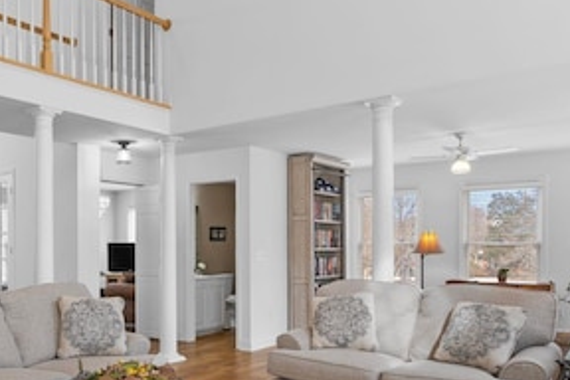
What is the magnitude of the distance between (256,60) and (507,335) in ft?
10.3

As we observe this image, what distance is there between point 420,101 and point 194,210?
132 inches

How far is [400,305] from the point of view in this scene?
4.34m

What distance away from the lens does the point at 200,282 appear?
297 inches

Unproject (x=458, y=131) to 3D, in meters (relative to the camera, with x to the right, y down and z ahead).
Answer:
(1.75, -0.58, 6.63)

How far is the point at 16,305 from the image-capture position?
3.61 metres

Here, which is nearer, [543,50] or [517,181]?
[543,50]

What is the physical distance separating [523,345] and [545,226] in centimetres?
460

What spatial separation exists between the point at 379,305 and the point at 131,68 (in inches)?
139

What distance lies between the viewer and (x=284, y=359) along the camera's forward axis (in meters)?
3.99

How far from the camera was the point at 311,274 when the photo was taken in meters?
7.39

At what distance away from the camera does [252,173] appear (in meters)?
6.93

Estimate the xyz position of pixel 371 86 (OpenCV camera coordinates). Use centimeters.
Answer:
(64, -81, 494)

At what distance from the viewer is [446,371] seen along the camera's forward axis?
3603 mm

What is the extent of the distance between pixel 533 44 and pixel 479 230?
15.1 ft

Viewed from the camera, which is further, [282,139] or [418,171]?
[418,171]

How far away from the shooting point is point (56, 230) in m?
6.31

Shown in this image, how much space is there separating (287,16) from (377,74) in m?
1.01

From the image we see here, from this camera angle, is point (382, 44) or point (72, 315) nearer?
point (72, 315)

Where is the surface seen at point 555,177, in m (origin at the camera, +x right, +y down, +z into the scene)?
(3.35, -0.11, 8.21)

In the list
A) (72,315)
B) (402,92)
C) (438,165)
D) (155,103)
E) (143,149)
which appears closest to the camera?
(72,315)

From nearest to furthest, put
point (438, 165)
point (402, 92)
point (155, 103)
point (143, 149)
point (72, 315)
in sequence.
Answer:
1. point (72, 315)
2. point (402, 92)
3. point (155, 103)
4. point (143, 149)
5. point (438, 165)

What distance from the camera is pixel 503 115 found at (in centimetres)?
593
